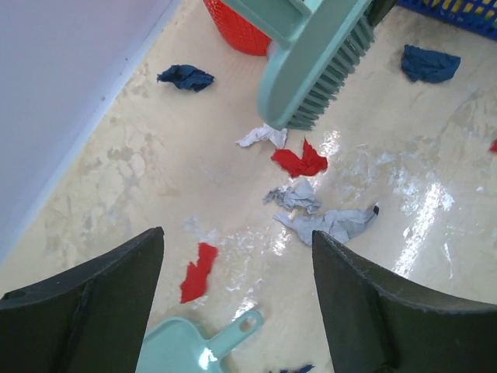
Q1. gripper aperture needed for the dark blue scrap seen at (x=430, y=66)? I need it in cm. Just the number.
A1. 4.6

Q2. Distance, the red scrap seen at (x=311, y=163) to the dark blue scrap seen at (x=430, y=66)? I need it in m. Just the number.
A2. 0.236

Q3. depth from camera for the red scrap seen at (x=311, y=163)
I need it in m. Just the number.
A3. 0.450

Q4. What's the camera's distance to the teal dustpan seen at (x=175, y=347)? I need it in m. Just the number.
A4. 0.408

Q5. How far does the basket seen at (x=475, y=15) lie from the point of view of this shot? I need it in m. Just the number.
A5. 0.454

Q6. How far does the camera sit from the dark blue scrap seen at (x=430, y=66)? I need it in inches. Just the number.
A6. 17.9

